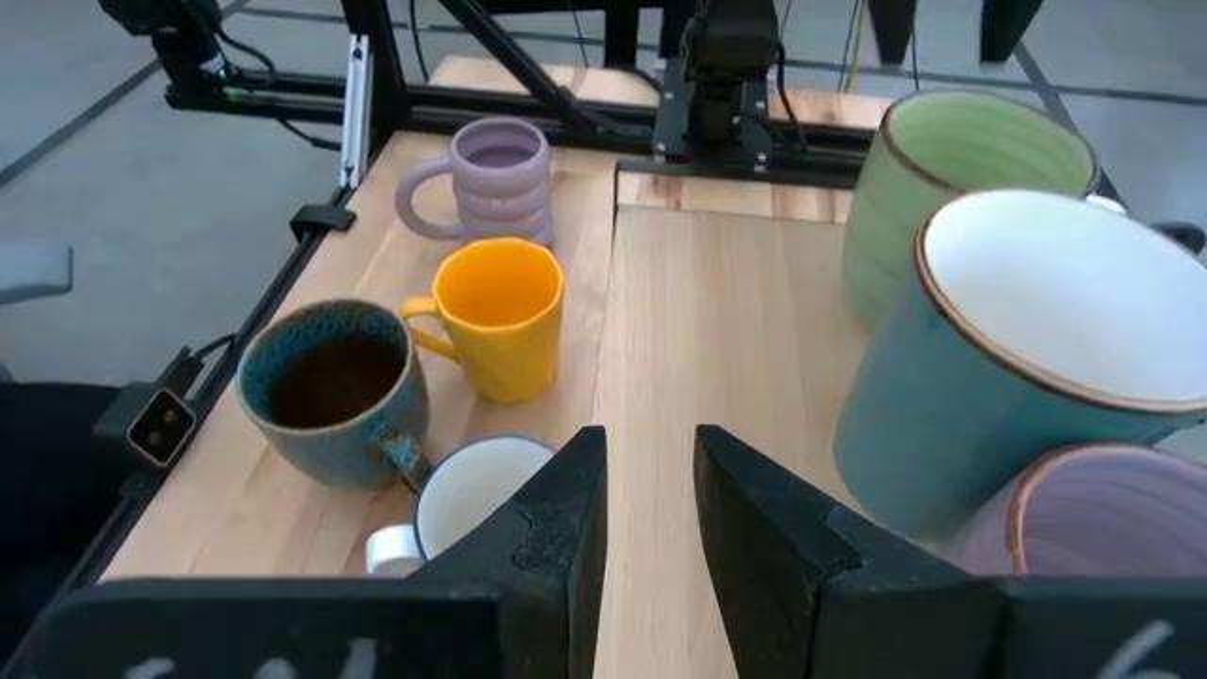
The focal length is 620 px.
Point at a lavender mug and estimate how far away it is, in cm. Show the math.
Position in the image: (496, 214)
Edges: (407, 173), (550, 183)
Size in the image = √((550 - 407)² + (183 - 173)²) = 143 px
Real size ≈ 11.7 cm
Depth = focal length · real size / size in the image = 620 · 11.7 / 143 = 50.7 cm
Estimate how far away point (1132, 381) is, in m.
0.165
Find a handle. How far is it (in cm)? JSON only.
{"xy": [438, 166], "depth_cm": 50.1}
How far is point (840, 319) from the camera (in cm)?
33.9
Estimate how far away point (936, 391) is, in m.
0.200
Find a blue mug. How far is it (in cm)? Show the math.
Position in the image: (332, 389)
Edges: (332, 300), (332, 483)
Size in the image = 483 - 300 = 183 px
Real size ≈ 11.3 cm
Depth = focal length · real size / size in the image = 620 · 11.3 / 183 = 38.3 cm
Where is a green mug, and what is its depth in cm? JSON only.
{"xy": [962, 142], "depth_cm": 29.2}
